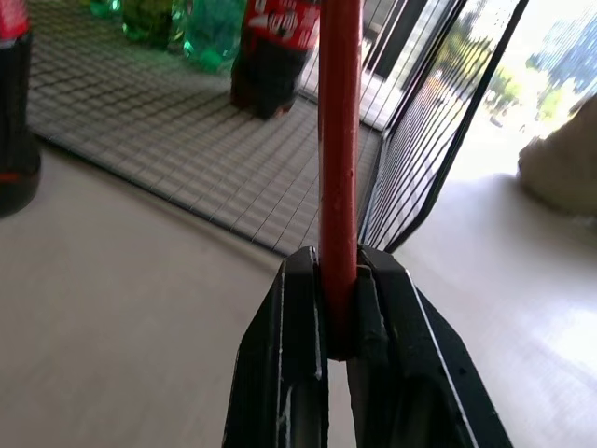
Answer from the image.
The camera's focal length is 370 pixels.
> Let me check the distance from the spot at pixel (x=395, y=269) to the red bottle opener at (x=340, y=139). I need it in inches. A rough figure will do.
1
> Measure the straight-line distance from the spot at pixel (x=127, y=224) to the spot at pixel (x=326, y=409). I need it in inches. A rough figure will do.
6
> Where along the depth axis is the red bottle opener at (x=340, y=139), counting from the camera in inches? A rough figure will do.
3
